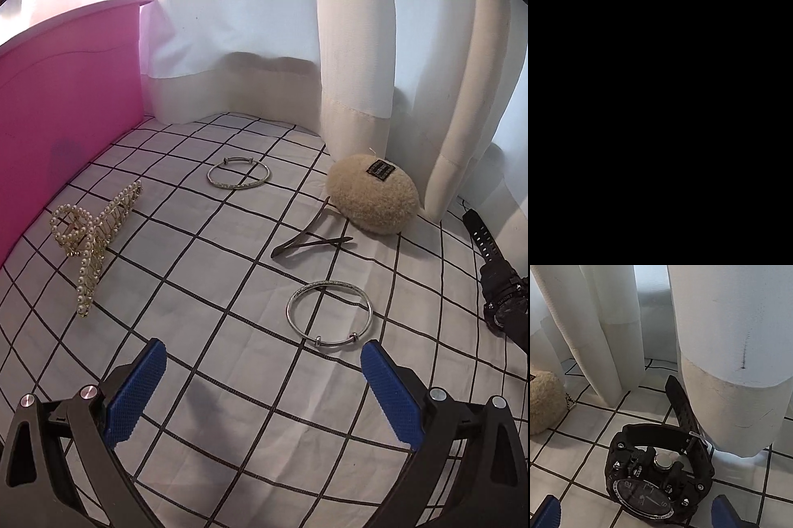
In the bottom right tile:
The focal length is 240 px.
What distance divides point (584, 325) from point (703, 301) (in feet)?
0.330

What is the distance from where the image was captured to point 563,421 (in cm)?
21.6

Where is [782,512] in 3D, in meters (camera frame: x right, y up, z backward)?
(0.091, -0.078, -0.139)

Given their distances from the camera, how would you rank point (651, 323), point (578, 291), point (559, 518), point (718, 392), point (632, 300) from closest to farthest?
point (559, 518) → point (718, 392) → point (578, 291) → point (632, 300) → point (651, 323)

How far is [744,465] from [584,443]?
0.136 m

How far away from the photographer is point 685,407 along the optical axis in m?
0.195

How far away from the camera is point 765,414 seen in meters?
0.134

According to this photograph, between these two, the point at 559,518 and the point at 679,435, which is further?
the point at 679,435

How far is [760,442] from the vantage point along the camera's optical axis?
0.500ft

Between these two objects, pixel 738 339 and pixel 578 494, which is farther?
pixel 578 494

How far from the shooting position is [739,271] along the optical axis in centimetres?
8.4

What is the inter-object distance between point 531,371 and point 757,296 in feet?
0.733

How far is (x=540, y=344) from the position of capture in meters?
0.217

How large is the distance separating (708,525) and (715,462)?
50mm

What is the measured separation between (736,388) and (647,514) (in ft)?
0.302

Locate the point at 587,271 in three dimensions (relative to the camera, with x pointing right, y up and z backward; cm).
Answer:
(-5.1, 9.6, -15.2)

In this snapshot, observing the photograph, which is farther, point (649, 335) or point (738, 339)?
point (649, 335)

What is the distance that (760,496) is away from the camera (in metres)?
0.150

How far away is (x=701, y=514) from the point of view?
145 mm

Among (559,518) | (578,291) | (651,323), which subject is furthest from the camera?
(651,323)

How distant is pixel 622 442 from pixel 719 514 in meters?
0.068

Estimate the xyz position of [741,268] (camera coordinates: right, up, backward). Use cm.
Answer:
(3.4, 5.4, -8.3)

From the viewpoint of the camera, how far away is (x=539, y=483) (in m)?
0.167
